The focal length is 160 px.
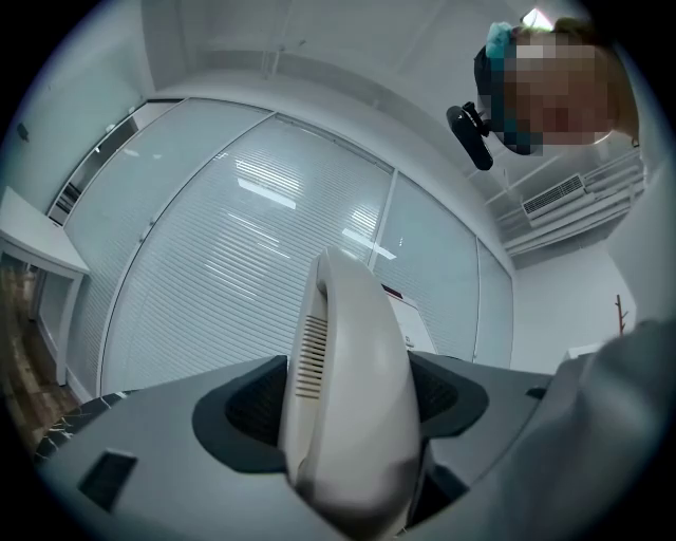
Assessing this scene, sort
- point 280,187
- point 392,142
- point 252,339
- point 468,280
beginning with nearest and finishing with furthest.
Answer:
point 252,339, point 280,187, point 468,280, point 392,142

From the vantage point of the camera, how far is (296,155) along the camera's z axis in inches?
33.76

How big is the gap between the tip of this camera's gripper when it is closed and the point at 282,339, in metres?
0.593

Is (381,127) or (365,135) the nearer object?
(365,135)

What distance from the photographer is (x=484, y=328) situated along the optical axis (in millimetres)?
1044

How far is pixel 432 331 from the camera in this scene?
85.5 centimetres

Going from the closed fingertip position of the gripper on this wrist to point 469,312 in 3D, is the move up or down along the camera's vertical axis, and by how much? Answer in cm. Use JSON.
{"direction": "down", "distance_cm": 26.0}

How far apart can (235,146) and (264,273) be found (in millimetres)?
864

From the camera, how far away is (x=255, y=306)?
59.7 centimetres

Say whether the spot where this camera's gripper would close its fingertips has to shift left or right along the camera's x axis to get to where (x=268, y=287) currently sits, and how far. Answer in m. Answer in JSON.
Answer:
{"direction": "left", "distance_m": 0.306}

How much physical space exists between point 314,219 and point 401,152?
3.949 ft

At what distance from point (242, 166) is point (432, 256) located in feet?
4.321

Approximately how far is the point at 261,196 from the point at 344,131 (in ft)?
3.143

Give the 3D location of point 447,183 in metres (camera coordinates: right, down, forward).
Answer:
(1.144, -0.945, 1.376)

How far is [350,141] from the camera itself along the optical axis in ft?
3.381

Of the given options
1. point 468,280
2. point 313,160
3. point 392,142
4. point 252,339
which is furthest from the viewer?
point 392,142

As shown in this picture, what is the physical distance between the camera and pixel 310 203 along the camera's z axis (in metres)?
0.800

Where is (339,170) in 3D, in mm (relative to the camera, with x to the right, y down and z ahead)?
(-1, -663, 937)

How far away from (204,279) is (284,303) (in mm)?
361

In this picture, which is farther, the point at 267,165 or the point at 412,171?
the point at 412,171

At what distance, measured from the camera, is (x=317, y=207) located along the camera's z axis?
0.807 metres

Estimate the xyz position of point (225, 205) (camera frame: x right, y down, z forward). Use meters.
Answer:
(-0.555, -0.323, 0.644)

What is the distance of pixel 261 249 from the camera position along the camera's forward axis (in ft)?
2.165

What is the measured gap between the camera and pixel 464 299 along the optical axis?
1.022 m

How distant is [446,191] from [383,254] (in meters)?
1.157

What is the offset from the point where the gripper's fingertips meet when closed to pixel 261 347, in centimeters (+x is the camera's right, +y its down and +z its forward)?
(-32.2, 24.9, 45.6)

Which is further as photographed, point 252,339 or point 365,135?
point 365,135
